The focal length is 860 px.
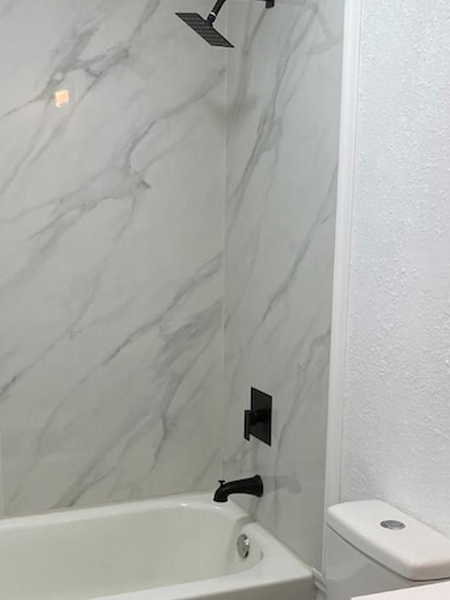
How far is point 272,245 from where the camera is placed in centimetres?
260

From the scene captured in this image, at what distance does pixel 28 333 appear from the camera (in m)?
2.76

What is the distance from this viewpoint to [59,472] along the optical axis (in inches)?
112

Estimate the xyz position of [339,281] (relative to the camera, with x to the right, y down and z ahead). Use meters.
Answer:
(0.29, -0.05, 2.20)

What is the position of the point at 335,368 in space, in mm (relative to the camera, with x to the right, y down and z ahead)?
(287, 179, 2214)

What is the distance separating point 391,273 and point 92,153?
3.90ft

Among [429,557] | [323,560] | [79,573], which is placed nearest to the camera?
[429,557]

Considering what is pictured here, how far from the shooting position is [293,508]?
2491mm

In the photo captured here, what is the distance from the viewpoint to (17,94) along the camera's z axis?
268 cm

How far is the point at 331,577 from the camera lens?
6.44 ft

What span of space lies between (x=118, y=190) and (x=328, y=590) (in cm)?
146

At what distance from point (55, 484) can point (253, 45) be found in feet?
5.05

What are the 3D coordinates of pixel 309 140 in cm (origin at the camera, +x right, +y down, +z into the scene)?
(23, -42, 236)

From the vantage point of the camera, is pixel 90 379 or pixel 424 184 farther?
pixel 90 379

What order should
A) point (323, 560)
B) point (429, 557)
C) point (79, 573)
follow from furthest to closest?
point (79, 573)
point (323, 560)
point (429, 557)

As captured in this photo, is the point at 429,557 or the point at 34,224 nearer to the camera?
the point at 429,557

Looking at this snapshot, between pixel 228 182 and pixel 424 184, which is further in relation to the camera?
pixel 228 182

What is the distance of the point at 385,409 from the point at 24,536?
4.49 ft

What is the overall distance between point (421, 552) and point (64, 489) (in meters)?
1.49

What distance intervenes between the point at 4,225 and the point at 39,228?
0.11 m

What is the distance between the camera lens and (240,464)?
9.53ft

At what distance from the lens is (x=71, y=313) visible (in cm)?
281

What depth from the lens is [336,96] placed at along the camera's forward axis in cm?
221
